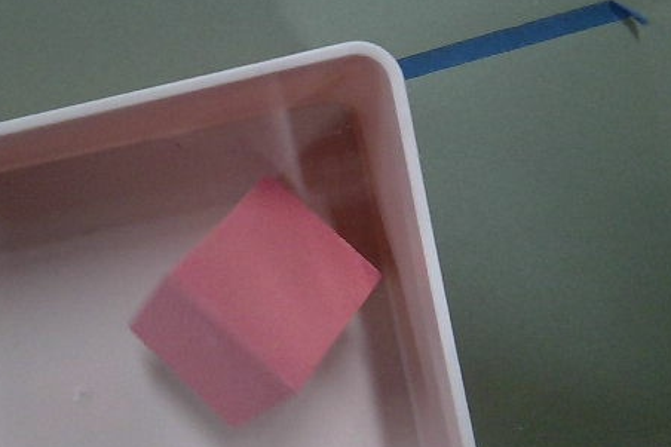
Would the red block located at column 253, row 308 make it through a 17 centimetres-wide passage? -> yes
